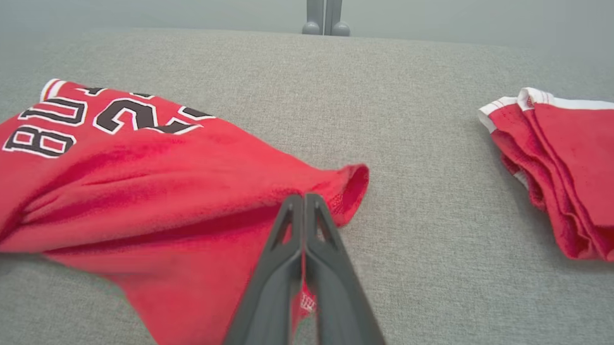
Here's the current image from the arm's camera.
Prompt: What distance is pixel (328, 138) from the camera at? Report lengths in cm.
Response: 29.7cm

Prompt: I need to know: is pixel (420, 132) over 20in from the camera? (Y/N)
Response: N

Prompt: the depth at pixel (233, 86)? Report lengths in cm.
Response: 34.3cm

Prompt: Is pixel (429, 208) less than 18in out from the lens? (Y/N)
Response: Y

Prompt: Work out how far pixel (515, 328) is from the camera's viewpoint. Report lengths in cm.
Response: 21.0cm

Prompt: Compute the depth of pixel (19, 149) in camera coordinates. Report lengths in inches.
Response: 8.7in

